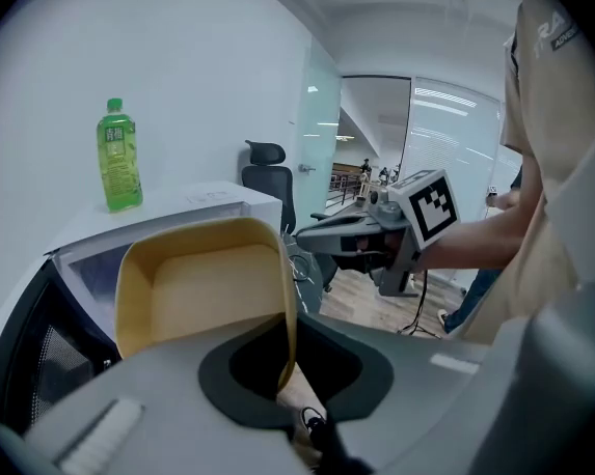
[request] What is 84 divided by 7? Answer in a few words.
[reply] It is 12.
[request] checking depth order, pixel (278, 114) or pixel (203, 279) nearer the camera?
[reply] pixel (203, 279)
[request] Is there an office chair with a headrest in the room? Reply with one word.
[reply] Yes
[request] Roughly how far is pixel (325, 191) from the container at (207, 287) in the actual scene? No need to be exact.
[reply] roughly 82 inches
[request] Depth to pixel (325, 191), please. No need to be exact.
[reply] roughly 81 inches
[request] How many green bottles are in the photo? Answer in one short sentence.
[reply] There is one green bottle.
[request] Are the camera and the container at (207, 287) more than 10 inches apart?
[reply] no
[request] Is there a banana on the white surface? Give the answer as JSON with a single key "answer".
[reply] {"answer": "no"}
